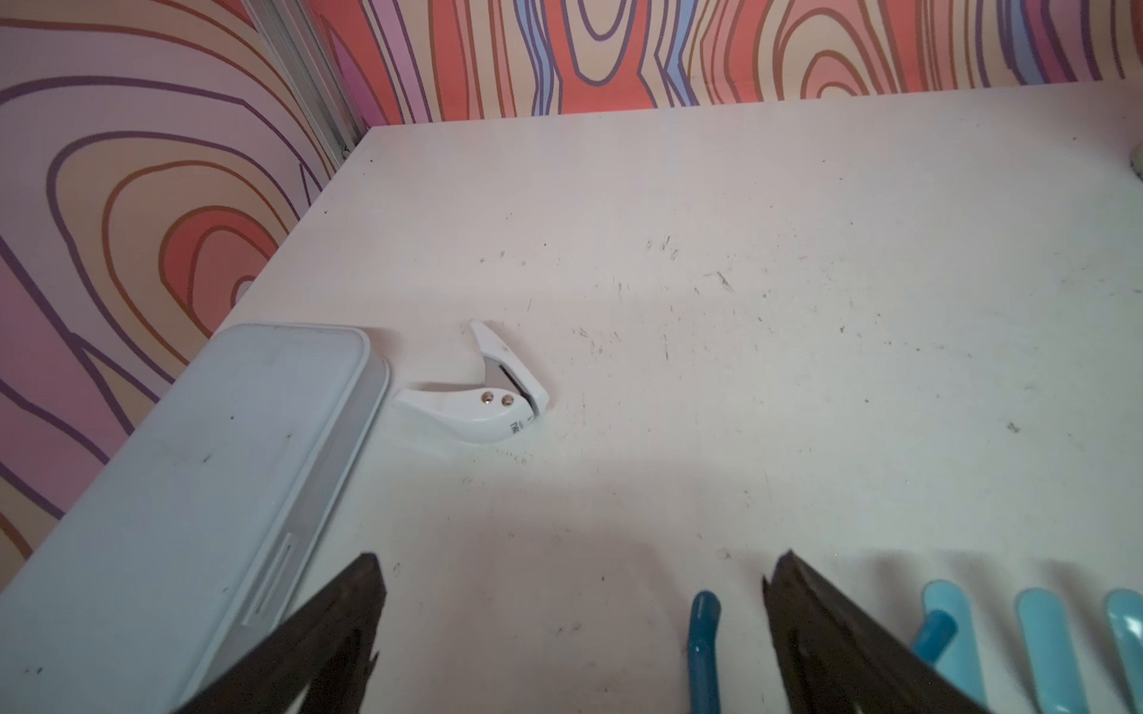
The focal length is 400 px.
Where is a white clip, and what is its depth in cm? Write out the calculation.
Pixel: (486, 412)
Opposite edges: (445, 427), (516, 357)
Apparent span = √((516 - 445)² + (427 - 357)²) = 100 px
True span ≈ 4.1 cm
Distance from the camera = focal length × true span / apparent span = 400 × 4.1 / 100 = 16.4 cm
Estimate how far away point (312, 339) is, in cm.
19.0
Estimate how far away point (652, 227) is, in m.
0.263
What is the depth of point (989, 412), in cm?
16.9
